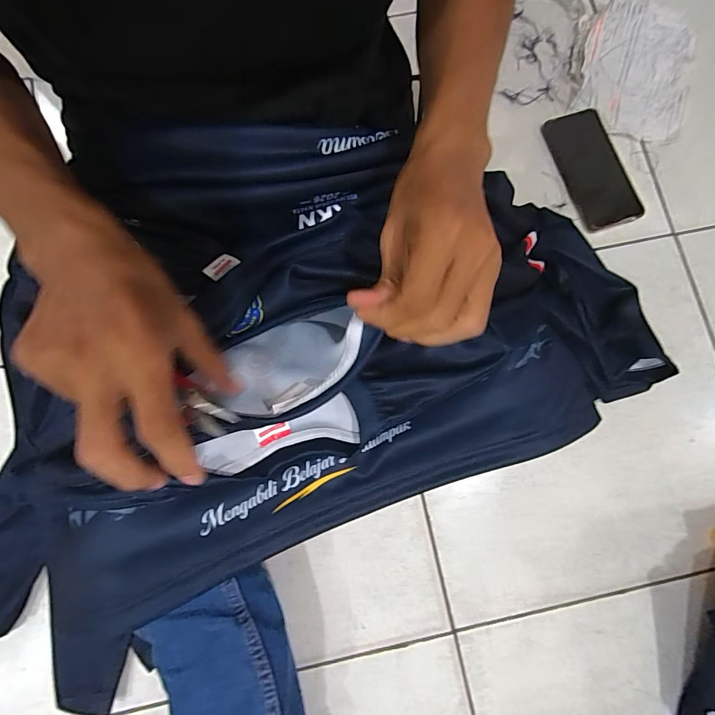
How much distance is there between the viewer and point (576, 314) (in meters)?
0.471

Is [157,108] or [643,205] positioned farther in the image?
[643,205]

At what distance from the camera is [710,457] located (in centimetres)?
46.4

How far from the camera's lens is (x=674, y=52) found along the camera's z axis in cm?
52.9

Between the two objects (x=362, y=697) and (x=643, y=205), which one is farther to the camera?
(x=643, y=205)

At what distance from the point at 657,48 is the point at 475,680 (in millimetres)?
811

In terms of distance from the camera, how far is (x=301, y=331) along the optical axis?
13.70 inches

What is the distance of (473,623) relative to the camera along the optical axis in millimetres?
440

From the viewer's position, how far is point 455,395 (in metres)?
0.354

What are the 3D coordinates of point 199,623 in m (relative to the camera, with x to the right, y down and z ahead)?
(-0.133, 0.224, 0.337)

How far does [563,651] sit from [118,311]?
1.761 ft

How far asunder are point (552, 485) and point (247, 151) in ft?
1.559

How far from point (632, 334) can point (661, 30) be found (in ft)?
1.397

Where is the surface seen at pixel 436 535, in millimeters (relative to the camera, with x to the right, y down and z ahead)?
(90, 203, 455)

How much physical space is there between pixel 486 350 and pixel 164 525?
0.293m

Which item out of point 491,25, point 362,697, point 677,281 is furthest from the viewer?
point 677,281

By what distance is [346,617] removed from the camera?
1.442 feet

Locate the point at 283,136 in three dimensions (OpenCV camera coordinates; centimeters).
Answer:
(-6.4, -19.2, 34.8)

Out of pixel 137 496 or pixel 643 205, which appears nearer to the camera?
pixel 137 496

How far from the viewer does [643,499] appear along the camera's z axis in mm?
462

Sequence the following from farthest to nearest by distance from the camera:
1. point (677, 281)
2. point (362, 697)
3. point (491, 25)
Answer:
1. point (677, 281)
2. point (362, 697)
3. point (491, 25)

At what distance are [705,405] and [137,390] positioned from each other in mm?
591

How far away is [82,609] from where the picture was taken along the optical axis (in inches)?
16.93
